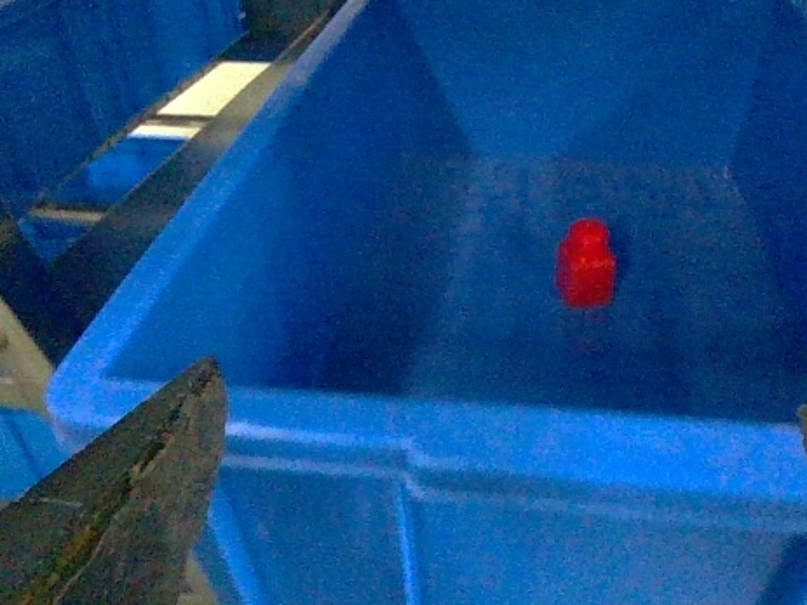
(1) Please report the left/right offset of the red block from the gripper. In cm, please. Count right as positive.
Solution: 7.7
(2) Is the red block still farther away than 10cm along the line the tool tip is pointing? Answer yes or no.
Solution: Yes
